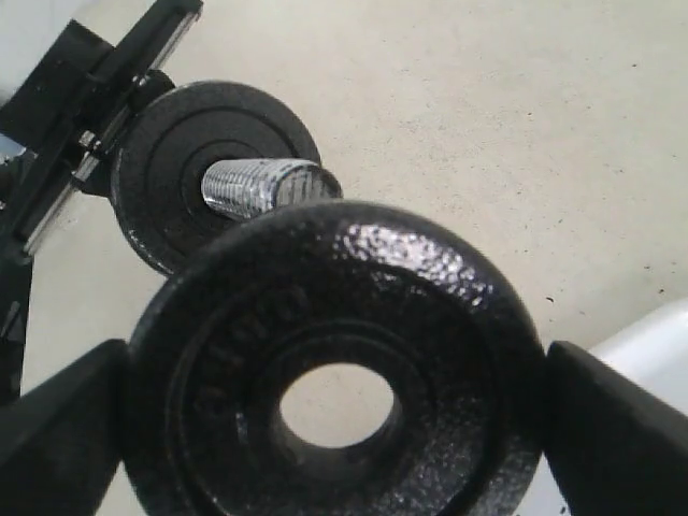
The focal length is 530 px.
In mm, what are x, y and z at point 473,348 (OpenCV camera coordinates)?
(25, 21, 99)

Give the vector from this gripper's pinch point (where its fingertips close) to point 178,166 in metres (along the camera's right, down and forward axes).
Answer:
(-0.068, -0.061, 0.105)

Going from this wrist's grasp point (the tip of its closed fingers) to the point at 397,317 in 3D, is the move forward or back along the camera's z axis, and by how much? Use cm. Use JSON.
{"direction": "back", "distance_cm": 2.3}

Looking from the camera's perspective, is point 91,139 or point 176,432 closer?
point 176,432

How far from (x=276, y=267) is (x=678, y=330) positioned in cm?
21.2

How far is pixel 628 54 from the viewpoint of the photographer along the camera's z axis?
352mm

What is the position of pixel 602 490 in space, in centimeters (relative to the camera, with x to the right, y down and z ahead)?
(4.3, 4.2, 8.8)

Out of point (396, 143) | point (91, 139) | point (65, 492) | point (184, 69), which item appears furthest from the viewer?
point (184, 69)

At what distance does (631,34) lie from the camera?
36.2 centimetres

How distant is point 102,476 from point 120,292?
324 millimetres

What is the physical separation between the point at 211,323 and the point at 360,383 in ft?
0.095

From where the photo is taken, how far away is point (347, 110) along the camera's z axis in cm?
42.8

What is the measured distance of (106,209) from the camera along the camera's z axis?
0.469m

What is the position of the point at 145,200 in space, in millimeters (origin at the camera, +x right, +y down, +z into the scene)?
(-82, -15, 222)

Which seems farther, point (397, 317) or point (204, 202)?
point (204, 202)

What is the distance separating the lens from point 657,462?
76 mm

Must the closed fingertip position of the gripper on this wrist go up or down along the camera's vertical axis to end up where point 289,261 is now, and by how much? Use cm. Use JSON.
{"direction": "up", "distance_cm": 2.7}

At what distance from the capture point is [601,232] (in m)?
0.281

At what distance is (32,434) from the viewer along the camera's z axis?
0.074 m

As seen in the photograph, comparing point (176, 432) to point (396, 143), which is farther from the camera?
point (396, 143)

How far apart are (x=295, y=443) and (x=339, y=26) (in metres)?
0.494

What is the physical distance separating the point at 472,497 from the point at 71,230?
1.573 ft

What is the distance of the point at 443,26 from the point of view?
449mm

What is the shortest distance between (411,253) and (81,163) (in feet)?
0.674

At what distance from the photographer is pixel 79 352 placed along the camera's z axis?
37.0cm

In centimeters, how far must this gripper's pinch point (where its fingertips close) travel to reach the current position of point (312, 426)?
3.9

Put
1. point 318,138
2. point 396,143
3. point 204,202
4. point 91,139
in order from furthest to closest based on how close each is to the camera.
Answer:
point 318,138 → point 396,143 → point 91,139 → point 204,202
